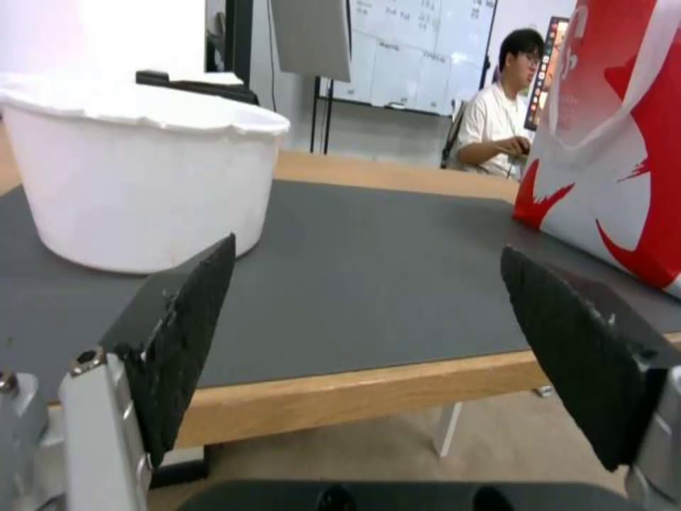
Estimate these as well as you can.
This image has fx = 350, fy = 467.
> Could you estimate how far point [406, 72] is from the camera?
approximately 2.91m
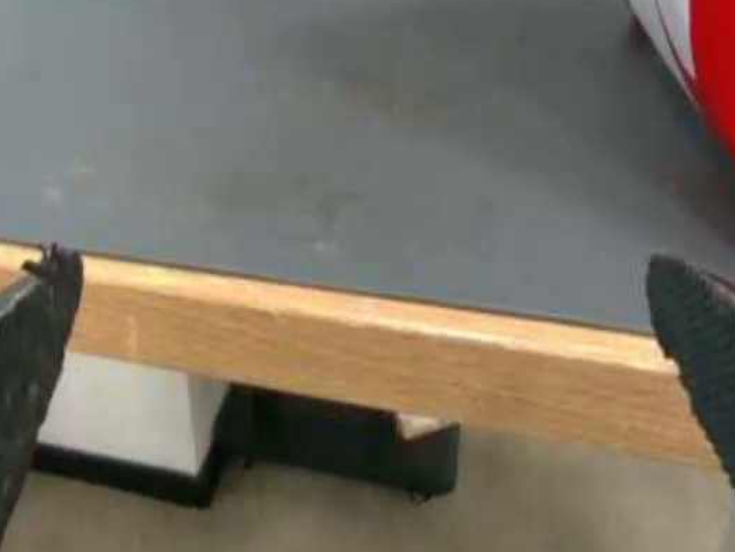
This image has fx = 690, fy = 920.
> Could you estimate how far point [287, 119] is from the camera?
approximately 0.33m
